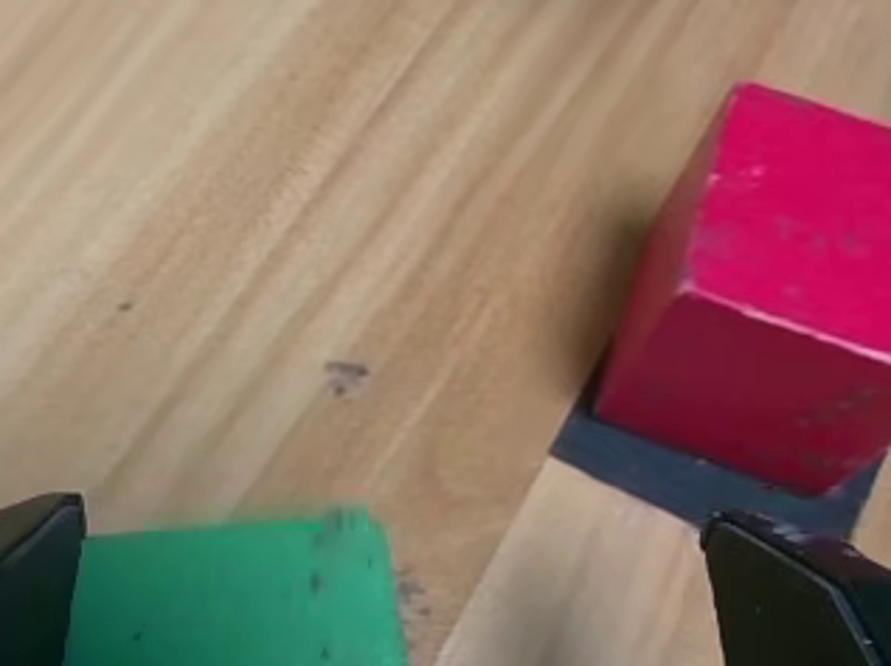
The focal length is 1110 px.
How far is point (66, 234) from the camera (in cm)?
19.2
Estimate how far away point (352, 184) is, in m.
0.20
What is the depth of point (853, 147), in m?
0.16
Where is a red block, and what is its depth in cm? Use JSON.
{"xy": [802, 310], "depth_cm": 14.8}
